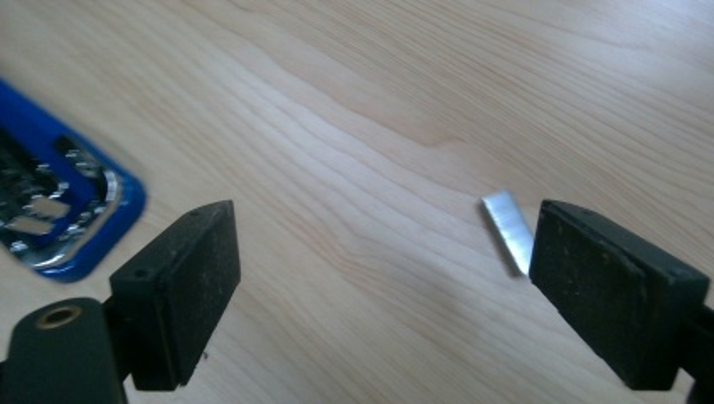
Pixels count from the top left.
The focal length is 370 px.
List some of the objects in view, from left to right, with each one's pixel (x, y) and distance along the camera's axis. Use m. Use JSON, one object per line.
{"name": "blue plastic case", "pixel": [64, 202], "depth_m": 0.159}
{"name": "silver metal strip", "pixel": [512, 229], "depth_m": 0.154}

